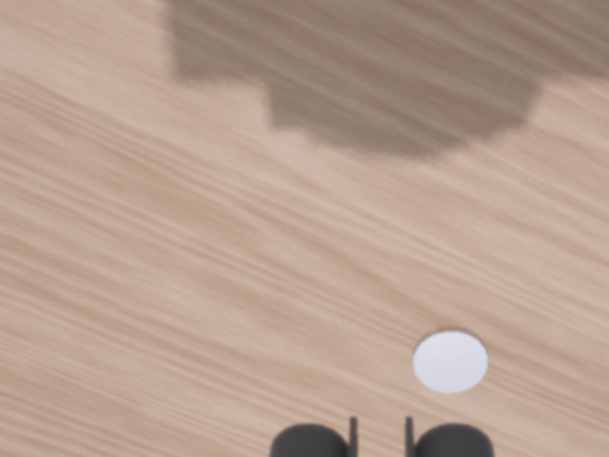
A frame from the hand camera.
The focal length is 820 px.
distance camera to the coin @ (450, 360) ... 0.225 meters
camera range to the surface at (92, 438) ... 0.251 meters
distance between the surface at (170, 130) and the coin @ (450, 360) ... 0.097 meters
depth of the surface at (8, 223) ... 0.219 meters
